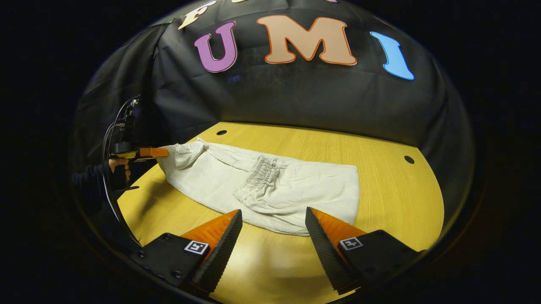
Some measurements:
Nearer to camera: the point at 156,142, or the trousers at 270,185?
the trousers at 270,185
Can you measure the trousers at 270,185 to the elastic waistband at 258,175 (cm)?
4.1 centimeters
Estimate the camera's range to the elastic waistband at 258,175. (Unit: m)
0.298 meters
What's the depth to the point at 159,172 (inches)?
16.8 inches
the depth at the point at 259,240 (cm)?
21.3 centimeters
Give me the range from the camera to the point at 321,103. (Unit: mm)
487 millimeters
